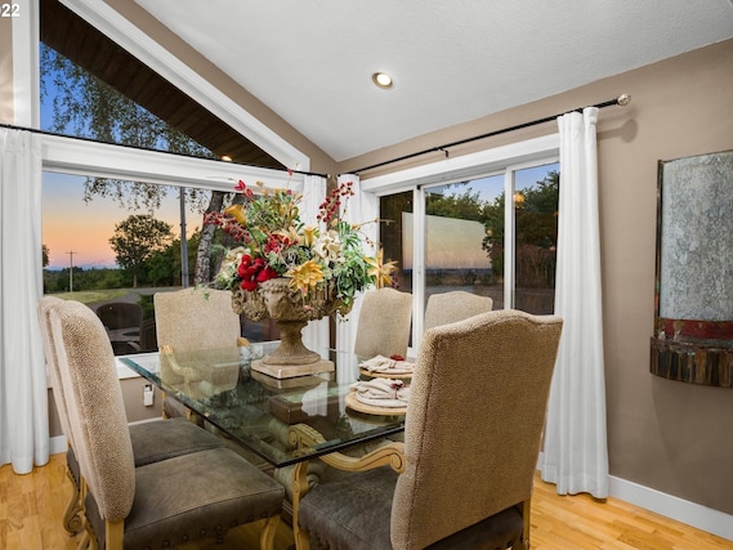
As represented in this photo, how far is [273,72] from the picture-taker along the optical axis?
3673 mm

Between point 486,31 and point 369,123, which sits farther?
point 369,123

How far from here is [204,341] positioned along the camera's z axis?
10.8ft

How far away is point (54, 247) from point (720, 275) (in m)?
4.01

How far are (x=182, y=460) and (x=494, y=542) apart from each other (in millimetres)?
1145

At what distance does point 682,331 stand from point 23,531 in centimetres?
321

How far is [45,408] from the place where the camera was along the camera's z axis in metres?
3.11

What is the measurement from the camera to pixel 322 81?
11.7ft

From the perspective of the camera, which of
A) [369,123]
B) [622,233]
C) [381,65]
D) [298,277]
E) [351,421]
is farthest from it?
[369,123]

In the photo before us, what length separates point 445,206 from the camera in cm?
392

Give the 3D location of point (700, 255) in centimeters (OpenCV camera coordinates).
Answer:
(154, -9, 226)

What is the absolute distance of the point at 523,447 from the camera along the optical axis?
149 cm

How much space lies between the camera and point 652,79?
249 centimetres

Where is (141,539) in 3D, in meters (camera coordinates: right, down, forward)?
(-0.66, 0.78, 1.47)

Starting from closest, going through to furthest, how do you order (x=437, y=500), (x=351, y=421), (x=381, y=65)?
(x=437, y=500), (x=351, y=421), (x=381, y=65)

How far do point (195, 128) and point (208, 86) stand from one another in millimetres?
336

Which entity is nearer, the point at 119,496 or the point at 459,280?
the point at 119,496

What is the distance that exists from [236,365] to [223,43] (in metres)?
2.36

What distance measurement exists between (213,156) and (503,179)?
226 cm

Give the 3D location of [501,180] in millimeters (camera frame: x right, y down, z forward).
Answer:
(947, -657, 3451)

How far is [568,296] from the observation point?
2.71m

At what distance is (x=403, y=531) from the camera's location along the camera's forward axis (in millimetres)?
1266

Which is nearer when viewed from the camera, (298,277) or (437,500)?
(437,500)
